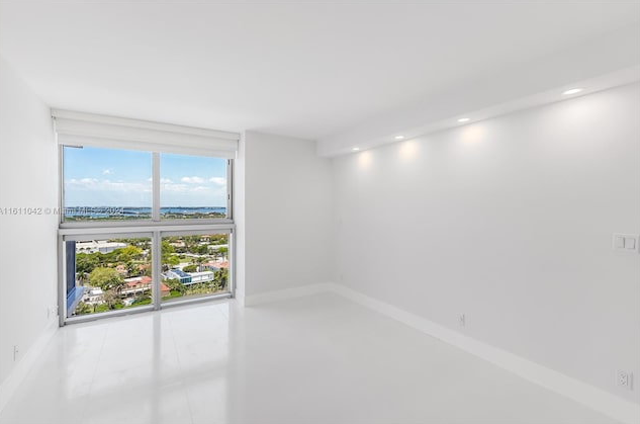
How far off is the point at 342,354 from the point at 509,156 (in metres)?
2.49

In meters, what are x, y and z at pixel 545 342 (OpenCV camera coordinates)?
(1.90, 1.10, 2.49)

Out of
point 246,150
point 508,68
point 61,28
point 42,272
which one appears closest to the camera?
point 61,28

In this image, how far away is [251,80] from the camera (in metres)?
2.64

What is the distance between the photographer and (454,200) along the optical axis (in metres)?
3.23

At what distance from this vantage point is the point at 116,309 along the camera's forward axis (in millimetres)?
4061

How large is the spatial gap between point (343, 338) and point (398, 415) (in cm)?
125

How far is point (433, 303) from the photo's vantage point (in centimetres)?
345

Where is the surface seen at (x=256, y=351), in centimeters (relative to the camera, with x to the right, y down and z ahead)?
(-65, 143, 300)

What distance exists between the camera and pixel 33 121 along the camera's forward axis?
2.86m

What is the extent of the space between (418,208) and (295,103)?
192 centimetres

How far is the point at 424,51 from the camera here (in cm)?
215

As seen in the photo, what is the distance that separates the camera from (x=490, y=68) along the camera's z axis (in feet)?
7.90

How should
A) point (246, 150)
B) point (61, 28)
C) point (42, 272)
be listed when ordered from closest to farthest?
point (61, 28)
point (42, 272)
point (246, 150)

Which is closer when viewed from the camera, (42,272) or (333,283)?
(42,272)

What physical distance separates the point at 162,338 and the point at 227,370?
115cm

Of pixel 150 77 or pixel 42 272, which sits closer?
pixel 150 77

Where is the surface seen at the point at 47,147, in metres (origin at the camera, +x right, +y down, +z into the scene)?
(-3.01, -0.71, 3.21)

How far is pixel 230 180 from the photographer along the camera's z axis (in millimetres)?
4913

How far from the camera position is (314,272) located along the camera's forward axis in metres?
5.01

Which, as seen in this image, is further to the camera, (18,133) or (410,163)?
(410,163)

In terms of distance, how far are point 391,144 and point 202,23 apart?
2.76 meters

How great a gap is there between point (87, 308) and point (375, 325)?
12.5 feet
